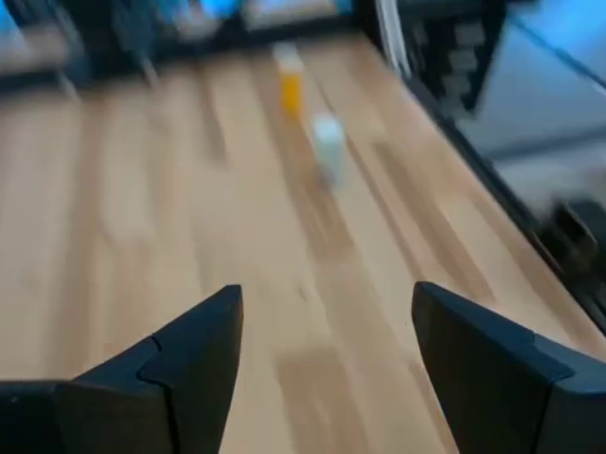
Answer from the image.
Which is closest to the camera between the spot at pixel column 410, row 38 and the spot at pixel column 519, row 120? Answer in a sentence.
It looks like the spot at pixel column 410, row 38 is nearer.
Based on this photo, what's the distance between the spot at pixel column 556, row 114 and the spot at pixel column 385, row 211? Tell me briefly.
approx 1883mm
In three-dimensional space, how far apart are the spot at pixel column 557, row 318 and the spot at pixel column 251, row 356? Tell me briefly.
Best guess: 229mm.
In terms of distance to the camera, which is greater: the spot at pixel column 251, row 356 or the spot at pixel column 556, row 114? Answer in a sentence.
The spot at pixel column 556, row 114 is more distant.
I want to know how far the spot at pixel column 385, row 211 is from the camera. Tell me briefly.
Roughly 383mm.
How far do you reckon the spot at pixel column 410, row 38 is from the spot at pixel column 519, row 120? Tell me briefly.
Around 1449mm, point to point.
